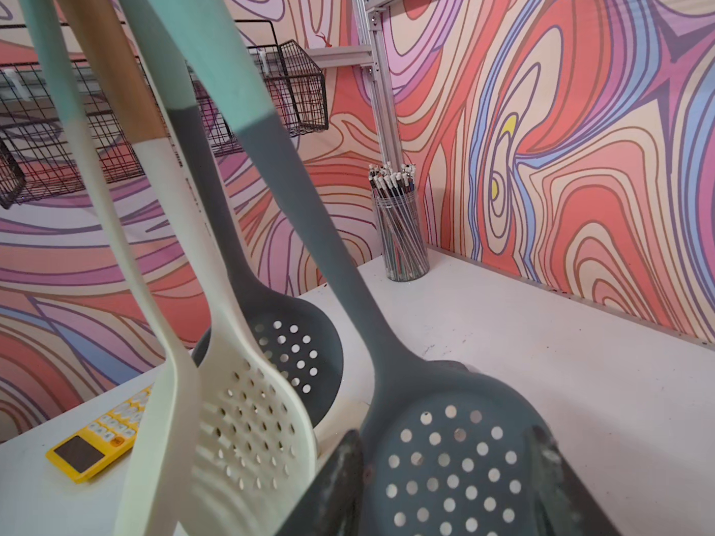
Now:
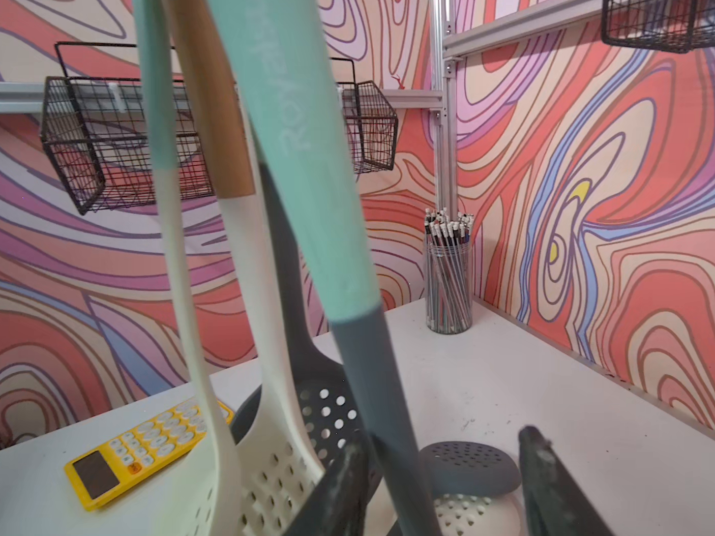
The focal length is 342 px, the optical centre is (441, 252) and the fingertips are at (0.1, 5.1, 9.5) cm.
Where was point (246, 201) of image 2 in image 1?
[160, 142]
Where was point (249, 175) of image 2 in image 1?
[160, 119]
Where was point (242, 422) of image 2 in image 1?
[200, 351]
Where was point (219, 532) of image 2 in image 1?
[184, 434]
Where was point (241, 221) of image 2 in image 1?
[158, 161]
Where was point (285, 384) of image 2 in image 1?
[231, 308]
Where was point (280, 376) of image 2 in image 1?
[225, 300]
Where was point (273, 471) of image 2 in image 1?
[236, 386]
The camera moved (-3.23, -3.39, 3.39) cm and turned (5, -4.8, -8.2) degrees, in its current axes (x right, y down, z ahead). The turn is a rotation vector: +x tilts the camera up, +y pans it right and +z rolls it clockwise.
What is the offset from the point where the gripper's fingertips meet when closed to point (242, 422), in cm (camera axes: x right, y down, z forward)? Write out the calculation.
Same point in image 1: (200, 351)
Lens distortion: small
Without the rotation = (200, 351) rotated by (-5, 4.8, 8.2) degrees = (222, 345)
Shift in y = 345 − 422 = -77 px
Pixels from centre = 345 − 252 = 93 px
Depth = (focal length × move down − pixels from centre × move ahead) ÷ shift = (342 × (-3.39) − 93 × 3.39) ÷ (-77) = (-1159.38 − 315.27) ÷ (-77) = -1474.65 ÷ (-77) = 19.2 cm
Right of the camera ≈ -11.2 cm
Down from the camera ≈ 8.9 cm
From the fingertips = (right, down, depth) − fingertips = (-11.2, 8.9, 19.2) − (0.1, 5.1, 9.5) = (-11.3, 3.8, 9.7) cm
If I closed now, would that point be between the fingertips? no
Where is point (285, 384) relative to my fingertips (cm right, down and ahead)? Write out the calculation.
Same point in image 1: (231, 308)
Lens distortion: small
Without the rotation = (231, 308) rotated by (-5, 4.8, 8.2) degrees = (258, 308)
Shift in y = 308 − 384 = -76 px
Pixels from centre = 308 − 252 = 56 px
Depth = (focal length × move down − pixels from centre × move ahead) ÷ shift = (342 × (-3.39) − 56 × 3.39) ÷ (-76) = (-1159.38 − 189.84) ÷ (-76) = -1349.22 ÷ (-76) = 17.8 cm
Right of the camera ≈ -8.1 cm
Down from the camera ≈ 6.4 cm
From the fingertips = (right, down, depth) − fingertips = (-8.1, 6.4, 17.8) − (0.1, 5.1, 9.5) = (-8.2, 1.3, 8.3) cm
If I closed now, would that point be between the fingertips? no
